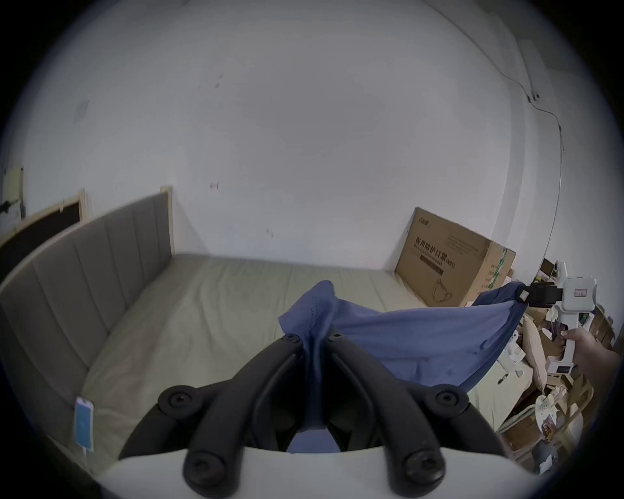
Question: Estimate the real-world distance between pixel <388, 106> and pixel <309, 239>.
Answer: It's about 95.8 centimetres.

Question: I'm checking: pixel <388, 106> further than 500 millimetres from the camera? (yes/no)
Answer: Yes.

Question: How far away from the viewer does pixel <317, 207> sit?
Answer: Pixel <317, 207> sits about 101.2 centimetres away.

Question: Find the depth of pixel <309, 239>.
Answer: About 107.7 centimetres from the camera.

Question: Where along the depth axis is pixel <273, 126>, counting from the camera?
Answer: Looks like 78.7 centimetres.

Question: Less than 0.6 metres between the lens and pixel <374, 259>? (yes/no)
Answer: No.

